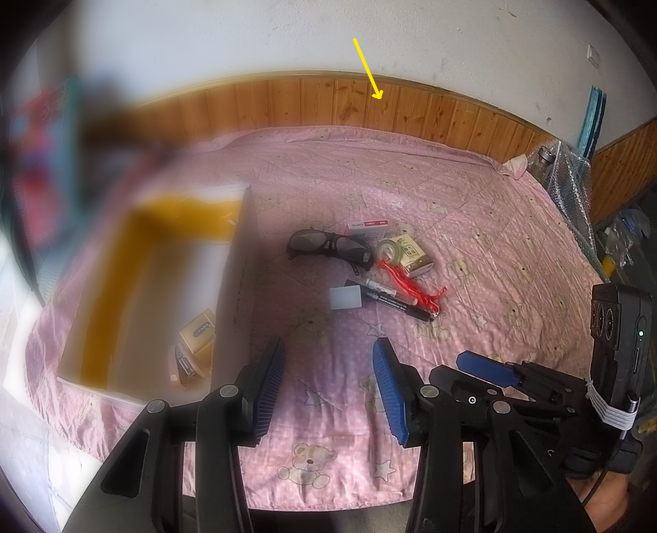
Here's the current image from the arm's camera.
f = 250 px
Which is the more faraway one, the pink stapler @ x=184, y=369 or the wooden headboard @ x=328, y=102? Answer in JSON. {"value": "wooden headboard"}
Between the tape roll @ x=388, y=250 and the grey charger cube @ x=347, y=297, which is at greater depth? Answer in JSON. {"value": "tape roll"}
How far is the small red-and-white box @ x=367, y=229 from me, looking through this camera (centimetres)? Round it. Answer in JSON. {"value_cm": 41}
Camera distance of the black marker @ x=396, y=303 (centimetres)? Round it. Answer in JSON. {"value_cm": 35}
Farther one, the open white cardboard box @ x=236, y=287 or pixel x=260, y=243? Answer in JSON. {"value": "pixel x=260, y=243"}
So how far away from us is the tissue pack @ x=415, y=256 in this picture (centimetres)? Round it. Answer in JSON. {"value_cm": 39}
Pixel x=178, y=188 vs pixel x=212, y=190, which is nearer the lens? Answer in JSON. {"value": "pixel x=212, y=190"}
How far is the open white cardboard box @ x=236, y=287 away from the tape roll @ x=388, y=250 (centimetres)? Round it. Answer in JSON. {"value_cm": 25}
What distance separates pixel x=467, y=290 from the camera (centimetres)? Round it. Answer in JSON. {"value_cm": 39}
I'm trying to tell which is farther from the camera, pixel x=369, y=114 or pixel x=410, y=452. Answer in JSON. {"value": "pixel x=369, y=114"}
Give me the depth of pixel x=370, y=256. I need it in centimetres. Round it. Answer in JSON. {"value_cm": 40}
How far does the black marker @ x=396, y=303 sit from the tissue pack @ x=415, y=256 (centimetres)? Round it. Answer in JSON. {"value_cm": 9}
